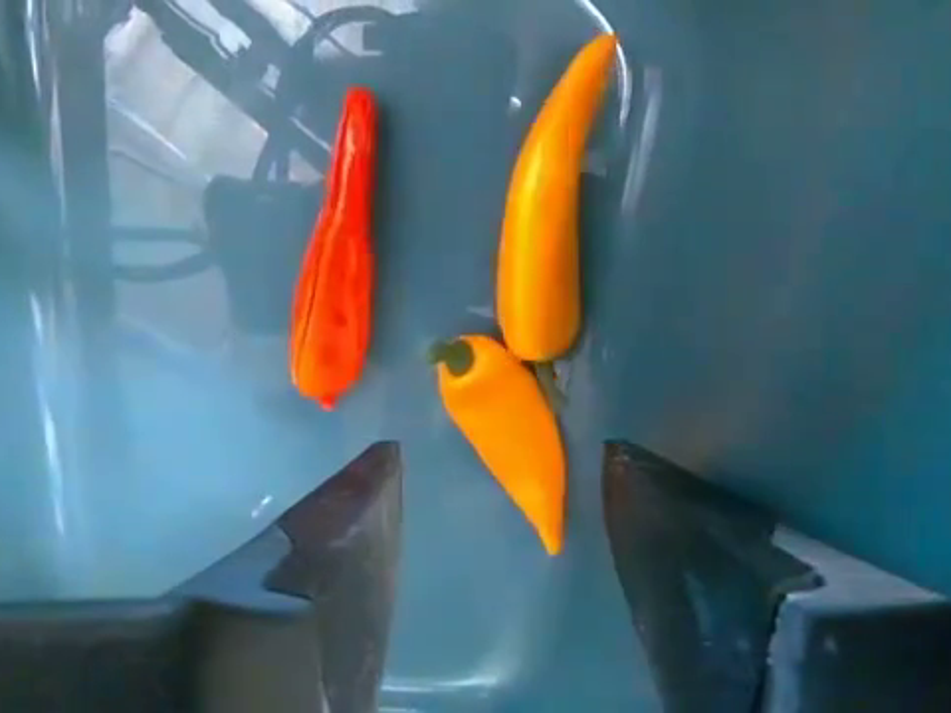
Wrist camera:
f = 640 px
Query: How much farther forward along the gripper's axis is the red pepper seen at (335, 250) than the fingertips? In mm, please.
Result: Still 17 millimeters.
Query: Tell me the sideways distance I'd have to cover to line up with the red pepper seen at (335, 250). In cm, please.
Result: 3.1 centimeters to the left or so.
